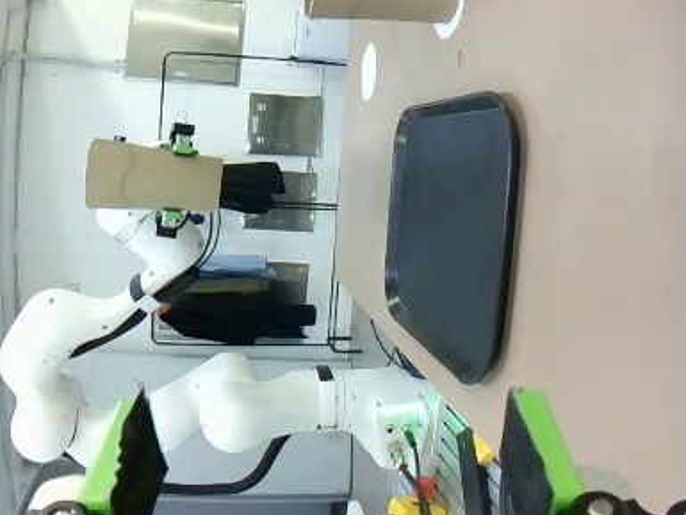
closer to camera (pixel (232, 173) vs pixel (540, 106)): pixel (540, 106)
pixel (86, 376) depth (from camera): 14.1 feet
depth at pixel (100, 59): 13.3 feet
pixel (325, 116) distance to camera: 14.5 feet
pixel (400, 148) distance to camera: 2.7 feet
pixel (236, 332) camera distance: 14.1 feet
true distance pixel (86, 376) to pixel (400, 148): 13.4 feet
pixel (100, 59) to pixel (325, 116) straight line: 5.3 feet
